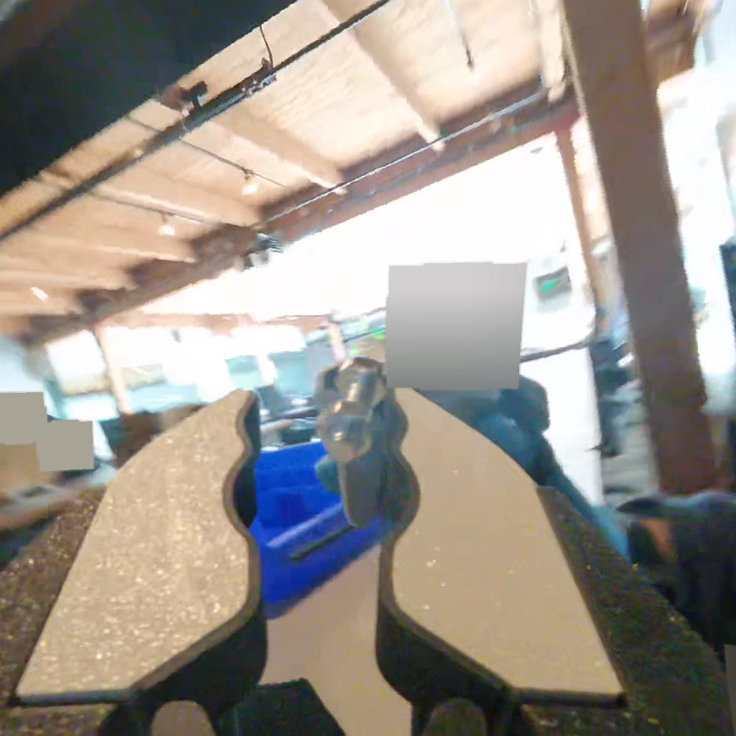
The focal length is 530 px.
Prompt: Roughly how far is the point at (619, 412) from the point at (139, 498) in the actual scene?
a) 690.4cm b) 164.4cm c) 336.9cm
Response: c

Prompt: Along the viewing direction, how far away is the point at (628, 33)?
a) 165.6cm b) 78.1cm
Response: a

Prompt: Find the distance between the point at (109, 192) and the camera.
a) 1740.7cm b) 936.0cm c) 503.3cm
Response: c

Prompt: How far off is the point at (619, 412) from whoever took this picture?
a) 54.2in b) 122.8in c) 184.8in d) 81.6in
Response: b

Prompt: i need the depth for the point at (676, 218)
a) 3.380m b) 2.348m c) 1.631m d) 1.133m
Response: c

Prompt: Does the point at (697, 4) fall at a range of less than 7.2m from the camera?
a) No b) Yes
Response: b

